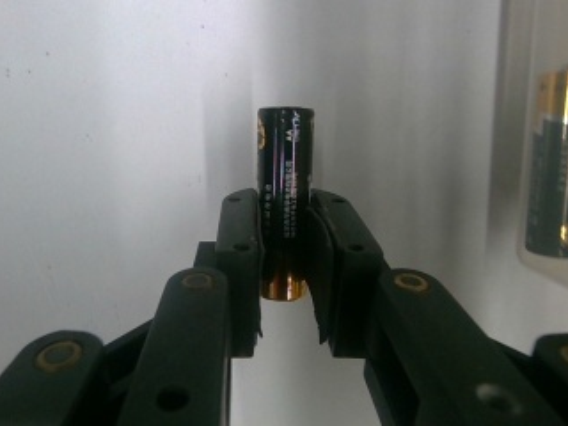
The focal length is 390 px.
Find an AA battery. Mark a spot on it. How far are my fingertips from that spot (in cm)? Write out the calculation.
Where the fingertips would meet: pixel (281, 235), depth ~ 11.2 cm
AA battery: pixel (284, 123), depth ~ 8.1 cm
Ahead = object depth - fingertip depth = 8.1 - 11.2 = -3.1 cm
Right of the fingertips ~ -0.2 cm
Down from the fingertips ~ -2.5 cm
Total distance = sqrt(ahead**2 + right**2 + down**2) = sqrt((-3.1)**2 + (-0.2)**2 + (-2.5)**2) = 4.0 cm
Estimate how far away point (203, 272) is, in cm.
7.4
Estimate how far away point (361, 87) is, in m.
0.12
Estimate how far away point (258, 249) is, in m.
0.08
